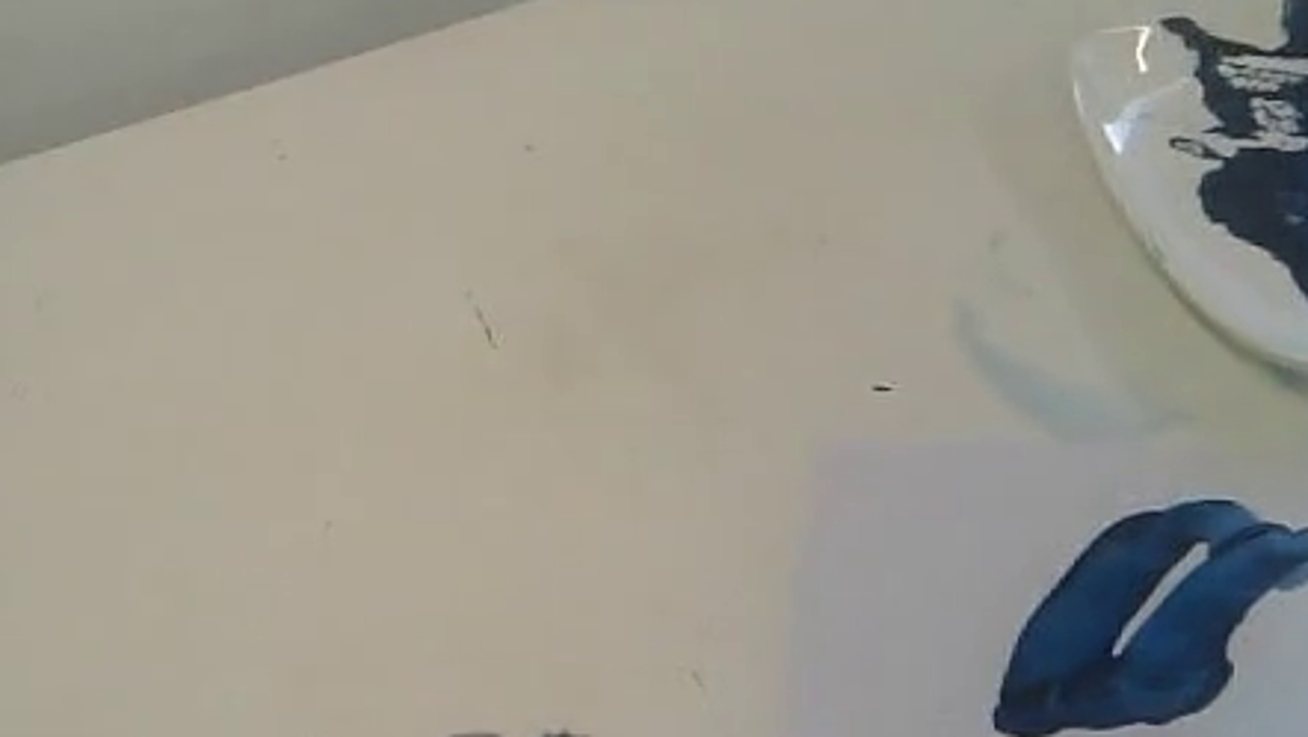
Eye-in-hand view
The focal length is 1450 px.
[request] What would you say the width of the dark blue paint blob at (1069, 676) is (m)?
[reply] approximately 0.058 m
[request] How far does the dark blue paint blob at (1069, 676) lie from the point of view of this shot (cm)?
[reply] approximately 44.6 cm
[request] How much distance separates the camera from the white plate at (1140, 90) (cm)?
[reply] approximately 61.8 cm
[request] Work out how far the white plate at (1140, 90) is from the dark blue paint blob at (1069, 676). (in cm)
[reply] approximately 29.6 cm
